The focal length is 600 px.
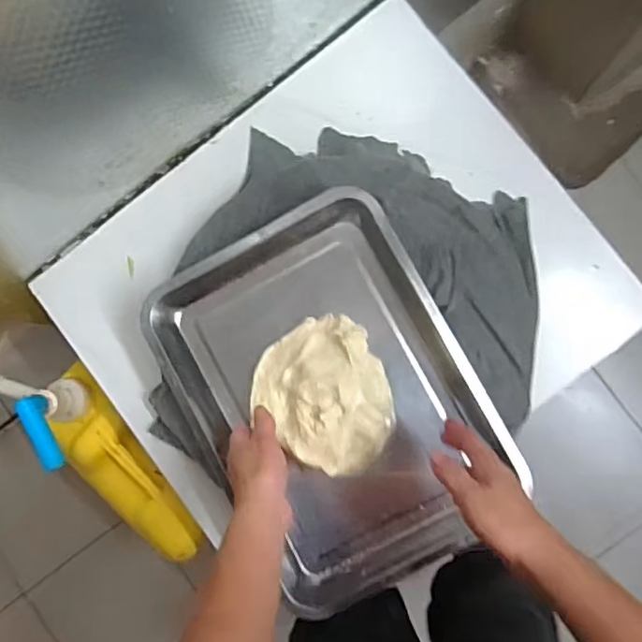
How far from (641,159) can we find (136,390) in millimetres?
1101

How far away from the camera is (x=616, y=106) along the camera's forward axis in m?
1.198

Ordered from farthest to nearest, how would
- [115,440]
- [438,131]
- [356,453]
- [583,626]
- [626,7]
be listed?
[626,7]
[115,440]
[438,131]
[356,453]
[583,626]

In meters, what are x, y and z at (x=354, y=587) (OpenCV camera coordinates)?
(0.035, 0.282, 0.634)

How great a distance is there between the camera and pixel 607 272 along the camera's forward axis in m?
0.715

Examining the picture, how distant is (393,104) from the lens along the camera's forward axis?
75.1 centimetres

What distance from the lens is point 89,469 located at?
0.865m

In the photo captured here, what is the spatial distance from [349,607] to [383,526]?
0.296 ft

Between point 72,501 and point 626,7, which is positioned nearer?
point 626,7

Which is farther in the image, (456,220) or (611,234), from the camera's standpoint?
(611,234)

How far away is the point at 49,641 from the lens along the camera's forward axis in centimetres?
140.6

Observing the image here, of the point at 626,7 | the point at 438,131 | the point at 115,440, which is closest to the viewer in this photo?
the point at 438,131

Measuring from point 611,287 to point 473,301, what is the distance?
0.185 metres

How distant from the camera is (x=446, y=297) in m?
0.671

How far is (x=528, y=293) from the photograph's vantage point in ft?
2.187

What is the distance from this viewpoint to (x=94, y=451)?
861 mm

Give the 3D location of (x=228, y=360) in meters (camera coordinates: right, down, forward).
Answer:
(-0.105, 0.045, 0.683)

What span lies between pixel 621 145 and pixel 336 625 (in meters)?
1.092

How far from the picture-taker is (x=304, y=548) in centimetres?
66.5

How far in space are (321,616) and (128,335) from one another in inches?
16.05

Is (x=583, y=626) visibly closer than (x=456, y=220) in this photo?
Yes

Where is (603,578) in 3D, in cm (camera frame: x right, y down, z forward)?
(19.4, 17.7, 41.1)

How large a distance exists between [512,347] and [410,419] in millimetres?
138
